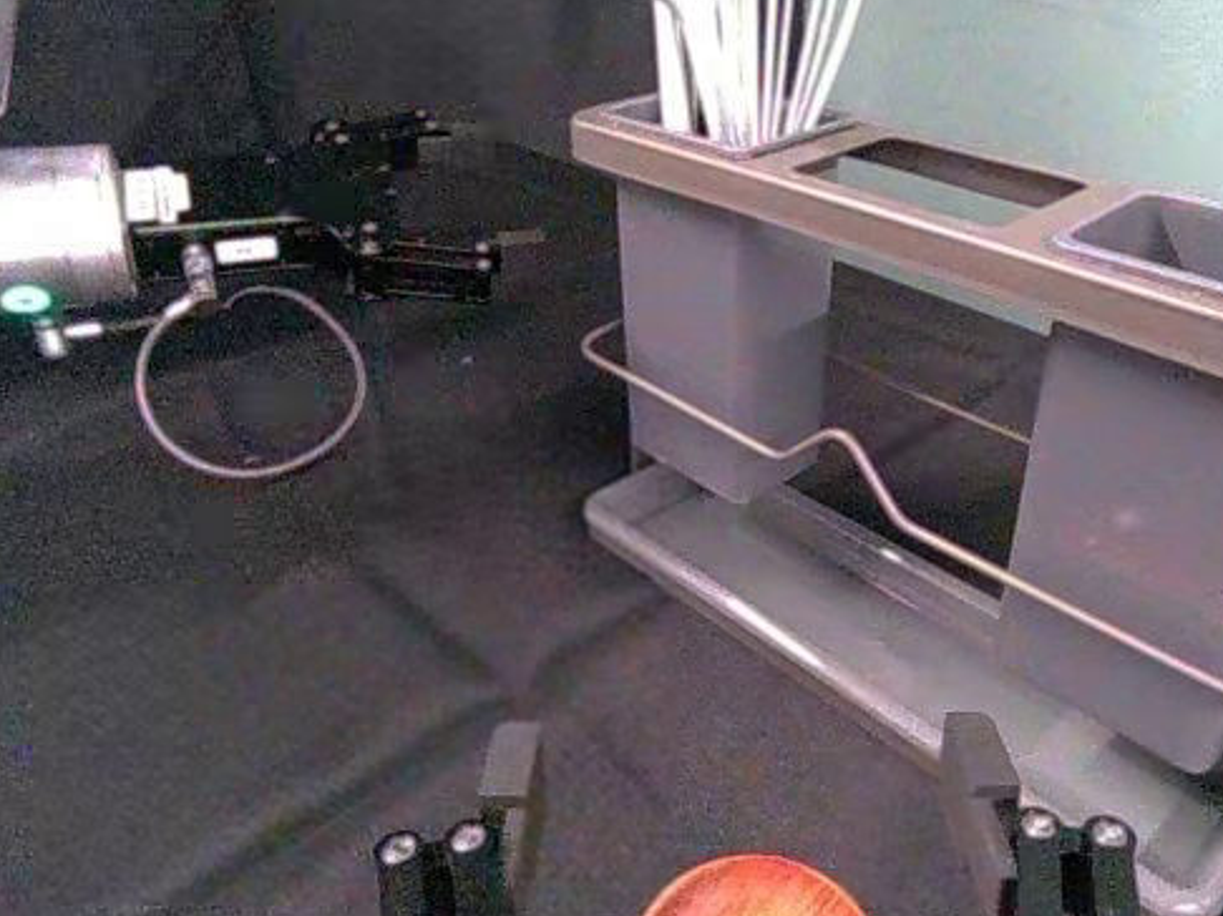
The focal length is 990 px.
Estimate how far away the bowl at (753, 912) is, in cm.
23.2
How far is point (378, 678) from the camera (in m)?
0.336
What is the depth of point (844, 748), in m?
0.303
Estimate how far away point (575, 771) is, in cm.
30.2
